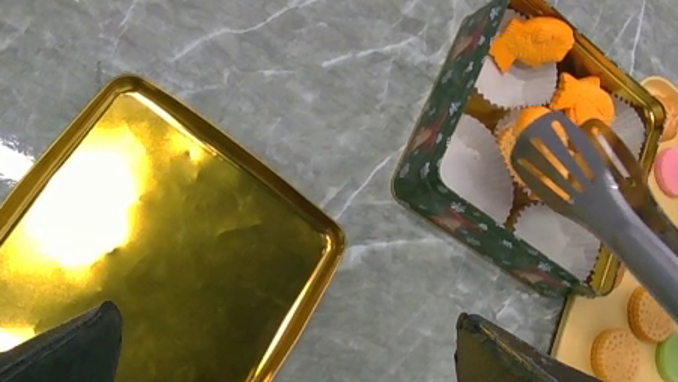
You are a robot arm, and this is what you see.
In this picture, the tray near (146, 212) is positioned, with respect to the round brown cookie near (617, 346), to the left.
The tray near (146, 212) is the target; the vertical direction the round brown cookie needs to travel in the image is up.
